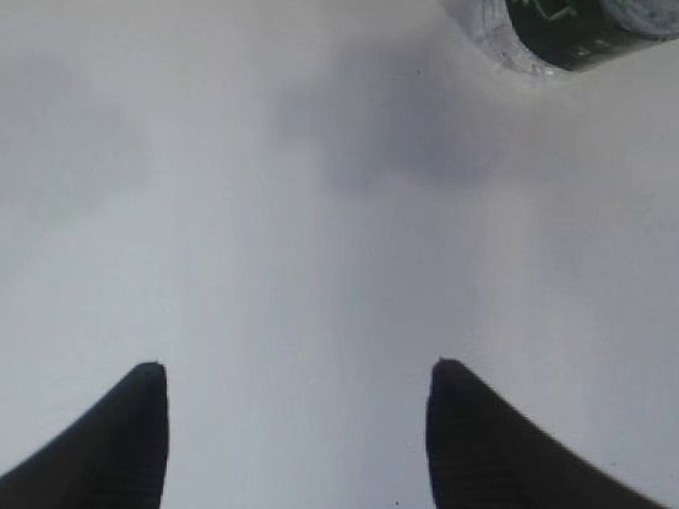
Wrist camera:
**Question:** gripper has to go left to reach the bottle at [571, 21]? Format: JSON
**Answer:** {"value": false}

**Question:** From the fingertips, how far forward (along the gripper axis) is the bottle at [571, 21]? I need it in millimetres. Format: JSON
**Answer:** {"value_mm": 123}

